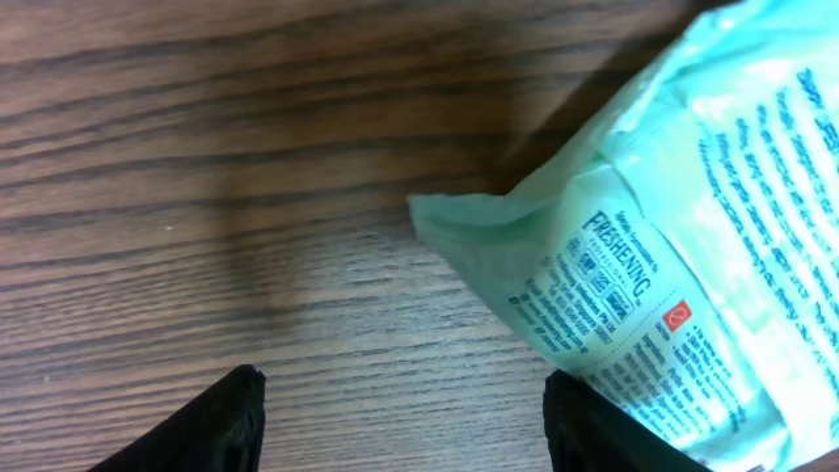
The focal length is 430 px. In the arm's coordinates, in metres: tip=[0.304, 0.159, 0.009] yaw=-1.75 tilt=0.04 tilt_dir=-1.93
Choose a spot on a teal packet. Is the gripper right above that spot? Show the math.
Teal packet: at (650, 257)
Going straight down, the gripper lands at: (413, 341)
Error right in the picture ≈ 0.046 m
Error up in the picture ≈ 0.032 m
Picture right, in the arm's axes = (cos(yaw), sin(yaw)) = (cos(-1.75), sin(-1.75)) = (-0.178, -0.984)
Picture up, in the arm's axes = (-sin(yaw), cos(yaw)) = (0.984, -0.178)
Move = error right · picture right + error up · picture up = 0.046 · (-0.178, -0.984) + 0.032 · (0.984, -0.178) = (0.023, -0.051) m
New position = tip + move = (0.304, 0.159) + (0.023, -0.051) = (0.327, 0.108) m
Distance to move = √(0.023² + (-0.051)²) = 0.056 m
Lined up (within 0.02 m)? 0.056 ≥ 0.02, so no
